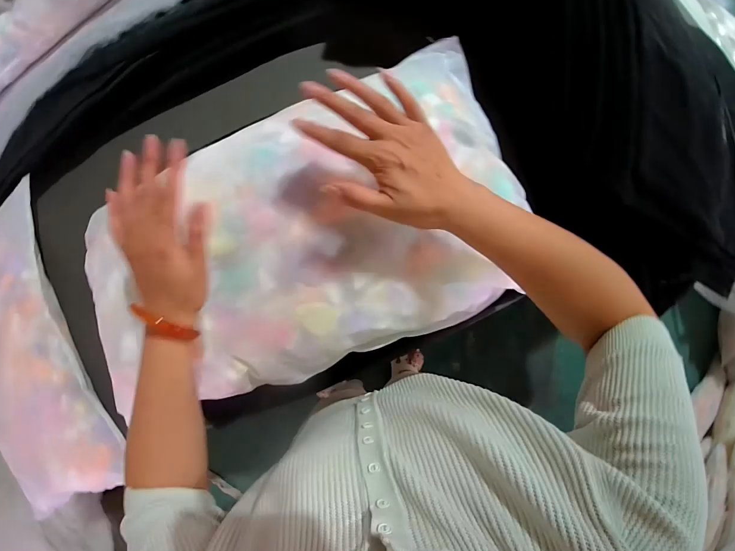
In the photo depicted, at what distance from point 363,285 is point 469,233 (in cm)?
12.0

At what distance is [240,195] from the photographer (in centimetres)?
35.7

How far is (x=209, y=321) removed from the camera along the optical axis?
0.381m

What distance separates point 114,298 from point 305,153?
0.949 ft

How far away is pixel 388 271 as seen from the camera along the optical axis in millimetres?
362

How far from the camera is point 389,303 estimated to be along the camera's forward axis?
0.370 meters

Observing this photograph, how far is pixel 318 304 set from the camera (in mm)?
360

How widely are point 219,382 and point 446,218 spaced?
1.036 feet

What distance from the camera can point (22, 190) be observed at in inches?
18.65

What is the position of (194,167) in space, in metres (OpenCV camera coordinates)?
(-0.193, -0.125, 0.371)

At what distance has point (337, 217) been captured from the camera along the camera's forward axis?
34.7 cm

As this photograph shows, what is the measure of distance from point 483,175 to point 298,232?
210 millimetres

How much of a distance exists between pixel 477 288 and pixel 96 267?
0.483 metres

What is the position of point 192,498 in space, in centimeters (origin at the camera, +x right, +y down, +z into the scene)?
(-15.1, 21.0, 26.4)

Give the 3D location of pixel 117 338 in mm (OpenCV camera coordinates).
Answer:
(-304, 81, 370)

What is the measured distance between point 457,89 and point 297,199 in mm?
263

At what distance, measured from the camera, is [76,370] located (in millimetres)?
460

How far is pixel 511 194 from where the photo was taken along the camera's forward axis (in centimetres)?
39.6
